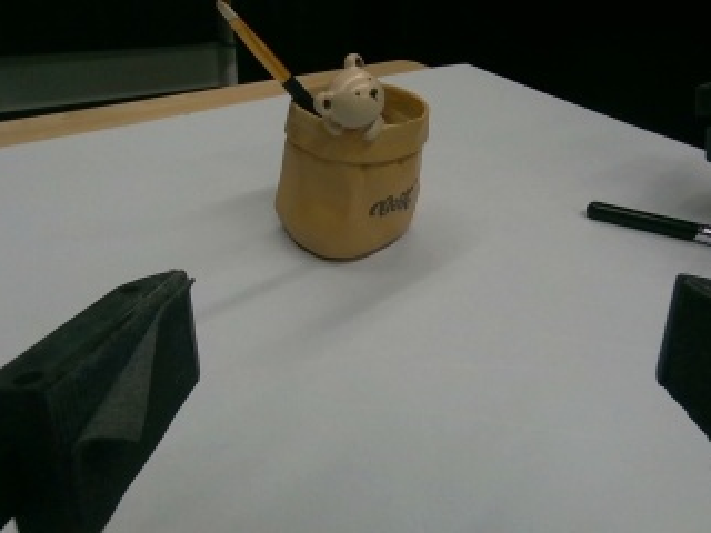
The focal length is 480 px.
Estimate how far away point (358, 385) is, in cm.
20.7
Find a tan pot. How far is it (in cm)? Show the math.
Position in the image: (349, 183)
Edges: (283, 161), (419, 180)
Apparent span = sqrt((419 - 283)^2 + (180 - 161)^2) = 137 px
True span ≈ 7.6 cm
Depth = focal length * true span / apparent span = 480 * 7.6 / 137 = 26.6 cm
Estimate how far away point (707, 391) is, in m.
0.08
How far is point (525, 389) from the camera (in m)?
0.22
